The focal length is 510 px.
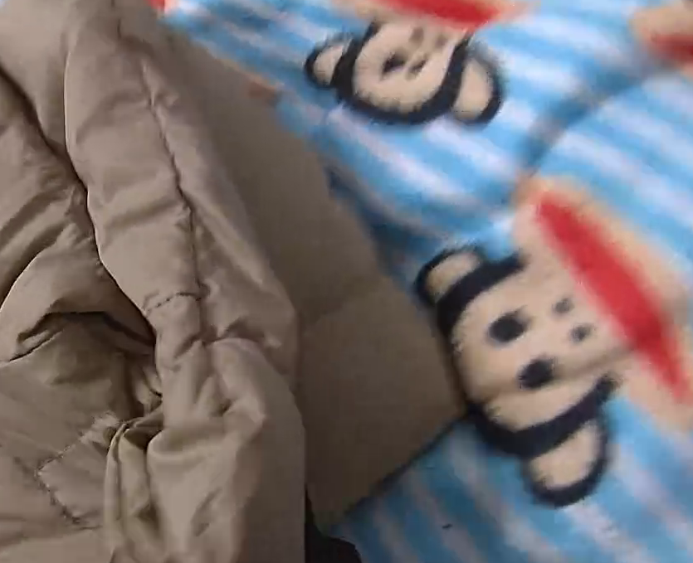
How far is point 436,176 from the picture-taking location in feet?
0.502

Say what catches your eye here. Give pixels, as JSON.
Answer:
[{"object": "jacket", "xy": [51, 303]}]

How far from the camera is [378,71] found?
16.9cm

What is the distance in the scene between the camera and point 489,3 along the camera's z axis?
0.153 m

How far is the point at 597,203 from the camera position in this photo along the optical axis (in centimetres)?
13.3

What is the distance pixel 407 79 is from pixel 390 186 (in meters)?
0.040

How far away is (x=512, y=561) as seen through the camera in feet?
0.411

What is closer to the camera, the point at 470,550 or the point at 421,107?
the point at 470,550

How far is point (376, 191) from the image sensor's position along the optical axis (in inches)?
6.34

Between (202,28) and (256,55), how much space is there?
39 mm

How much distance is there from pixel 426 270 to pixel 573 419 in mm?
61

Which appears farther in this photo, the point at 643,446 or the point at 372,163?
the point at 372,163

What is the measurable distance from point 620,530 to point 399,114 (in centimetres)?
14.2

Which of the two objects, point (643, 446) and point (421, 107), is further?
point (421, 107)

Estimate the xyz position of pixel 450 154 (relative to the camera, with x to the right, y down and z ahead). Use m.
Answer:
(0.033, -0.039, 0.152)

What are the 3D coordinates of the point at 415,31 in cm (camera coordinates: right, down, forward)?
(2.8, -8.9, 16.4)

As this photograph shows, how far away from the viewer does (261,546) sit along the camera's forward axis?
2.97 inches

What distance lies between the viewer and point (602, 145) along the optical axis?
13.4cm
